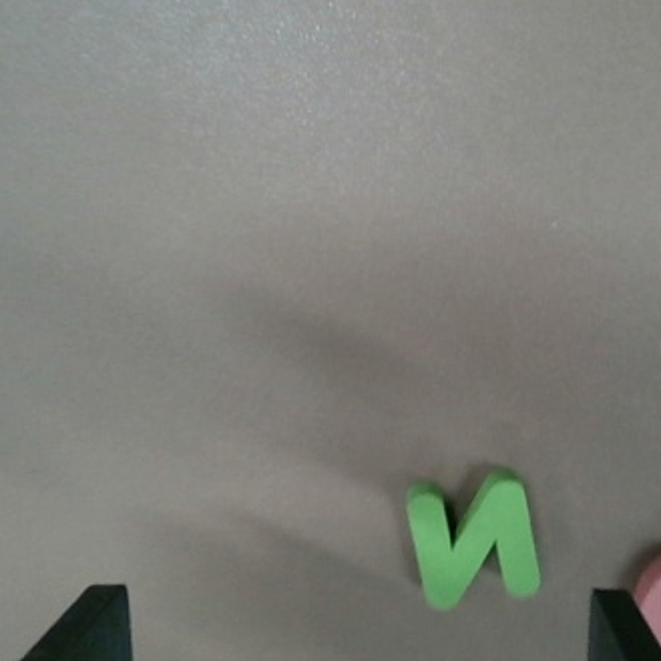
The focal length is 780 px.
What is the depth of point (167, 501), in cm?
20.5
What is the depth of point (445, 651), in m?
0.211
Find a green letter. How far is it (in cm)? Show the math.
Position in the image: (497, 521)
Opposite edges: (417, 549), (530, 530)
Span in pixels = sqrt((530 - 417)**2 + (549 - 530)**2) = 115 px
True span ~ 2.9 cm
Depth = focal length * true span / span in pixels = 780 * 2.9 / 115 = 19.7 cm
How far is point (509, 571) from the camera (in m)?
0.199
